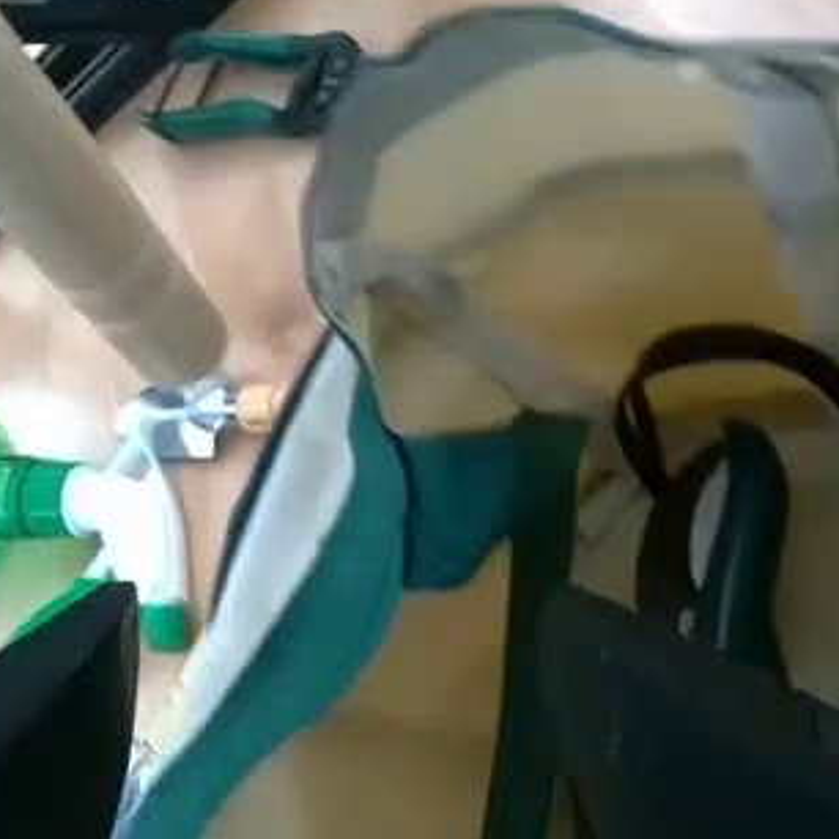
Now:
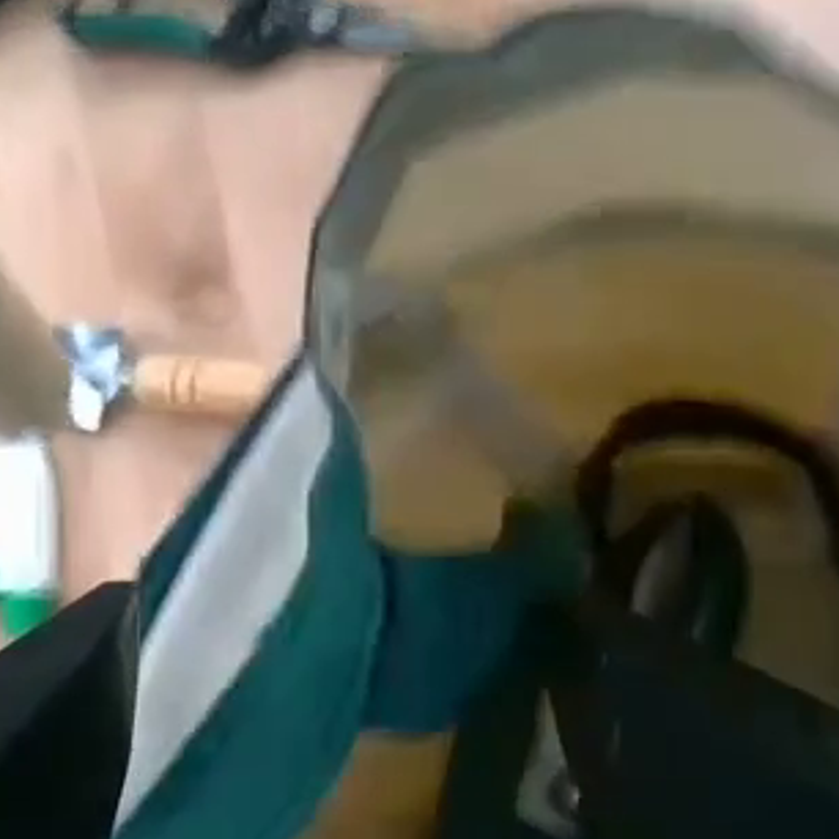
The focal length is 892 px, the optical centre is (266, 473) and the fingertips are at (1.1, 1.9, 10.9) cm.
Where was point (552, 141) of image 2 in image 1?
[489, 122]
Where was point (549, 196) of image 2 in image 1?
[498, 170]
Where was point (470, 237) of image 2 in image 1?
[444, 211]
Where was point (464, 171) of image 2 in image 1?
[422, 157]
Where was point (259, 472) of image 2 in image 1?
[309, 416]
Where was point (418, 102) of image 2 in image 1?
[360, 108]
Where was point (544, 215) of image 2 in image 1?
[501, 188]
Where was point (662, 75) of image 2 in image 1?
[541, 56]
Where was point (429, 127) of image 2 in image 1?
[379, 128]
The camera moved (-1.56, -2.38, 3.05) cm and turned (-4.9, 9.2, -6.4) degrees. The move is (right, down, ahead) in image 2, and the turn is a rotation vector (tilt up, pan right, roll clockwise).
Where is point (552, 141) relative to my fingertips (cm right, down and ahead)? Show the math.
In image 1: (489, 122)
Lens distortion: small
Corrected for the turn = (489, 122) rotated by (4.9, -9.2, 6.4) degrees = (389, 63)
Shift in x = 389 − 552 = -163 px
Pixels from centre = 389 − 266 = 123 px
Depth = (focal length × move right − pixels from centre × move ahead) / shift = (892 × (-1.56) − 123 × 3.05) / (-163) = (-1391.52 − 375.15) / (-163) = -1766.67 / (-163) = 10.8 cm
Right of the camera = (x − centre x) × depth / focal length = (552 − 266) × 10.8 / 892 = 3.5 cm
Down from the camera = (y − centre y) × depth / focal length = (141 − 473) × 10.8 / 892 = -4.0 cm
From the fingertips = (right, down, depth) − fingertips = (3.5, -4.0, 10.8) − (1.1, 1.9, 10.9) = (2.4, -5.9, -0.1) cm
Between the fingers? no
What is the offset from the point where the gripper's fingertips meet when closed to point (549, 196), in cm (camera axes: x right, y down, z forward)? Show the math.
In image 1: (498, 170)
Lens distortion: small
Corrected for the turn = (498, 170) rotated by (4.9, -9.2, 6.4) degrees = (391, 114)
Shift in x = 391 − 549 = -158 px
Pixels from centre = 391 − 266 = 125 px
Depth = (focal length × move right − pixels from centre × move ahead) / shift = (892 × (-1.56) − 125 × 3.05) / (-158) = (-1391.52 − 381.25) / (-158) = -1772.77 / (-158) = 11.2 cm
Right of the camera = (x − centre x) × depth / focal length = (549 − 266) × 11.2 / 892 = 3.6 cm
Down from the camera = (y − centre y) × depth / focal length = (196 − 473) × 11.2 / 892 = -3.5 cm
From the fingertips = (right, down, depth) − fingertips = (3.6, -3.5, 11.2) − (1.1, 1.9, 10.9) = (2.5, -5.4, 0.3) cm
Between the fingers? no
